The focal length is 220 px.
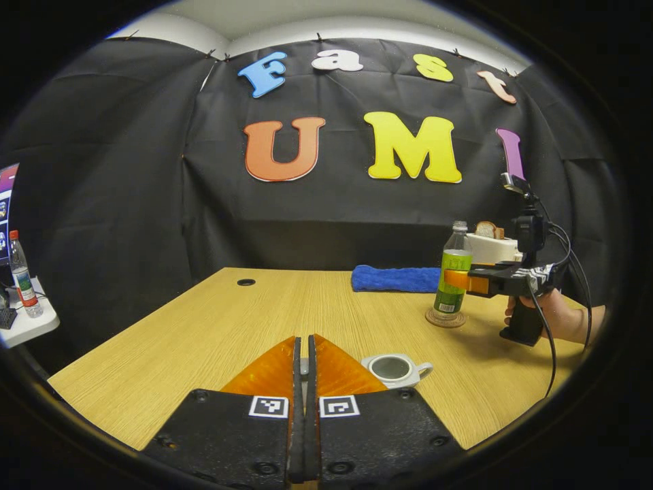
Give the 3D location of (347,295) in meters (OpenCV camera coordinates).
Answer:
(0.053, 0.138, 0.509)

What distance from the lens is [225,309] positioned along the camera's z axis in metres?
0.401

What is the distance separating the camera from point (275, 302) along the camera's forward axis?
46.0 centimetres

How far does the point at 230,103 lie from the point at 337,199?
25.62 inches

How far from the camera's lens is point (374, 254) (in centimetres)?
69.2

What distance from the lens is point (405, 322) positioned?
0.373 m

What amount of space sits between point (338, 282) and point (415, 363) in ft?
1.240

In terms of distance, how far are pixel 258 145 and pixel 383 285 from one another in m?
0.670

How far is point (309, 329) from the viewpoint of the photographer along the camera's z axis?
1.151 feet

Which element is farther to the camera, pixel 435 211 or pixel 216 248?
pixel 216 248

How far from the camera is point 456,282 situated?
1.029 ft

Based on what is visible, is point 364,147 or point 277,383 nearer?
point 277,383

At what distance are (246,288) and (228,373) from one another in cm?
33.7

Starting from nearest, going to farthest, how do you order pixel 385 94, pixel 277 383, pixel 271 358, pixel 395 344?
pixel 277 383, pixel 271 358, pixel 395 344, pixel 385 94

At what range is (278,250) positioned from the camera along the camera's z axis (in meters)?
0.720

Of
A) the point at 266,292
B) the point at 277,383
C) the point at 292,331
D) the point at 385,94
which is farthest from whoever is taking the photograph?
the point at 385,94

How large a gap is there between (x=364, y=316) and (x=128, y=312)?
0.764 m

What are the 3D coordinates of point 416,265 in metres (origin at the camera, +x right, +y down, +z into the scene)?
(0.305, 0.077, 0.685)

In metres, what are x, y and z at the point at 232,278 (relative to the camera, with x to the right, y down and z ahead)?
(-0.285, 0.116, 0.610)

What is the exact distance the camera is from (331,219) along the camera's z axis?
2.231ft

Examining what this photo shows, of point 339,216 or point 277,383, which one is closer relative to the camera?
point 277,383

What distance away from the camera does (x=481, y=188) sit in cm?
58.8

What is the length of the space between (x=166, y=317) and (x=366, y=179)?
68.9 cm
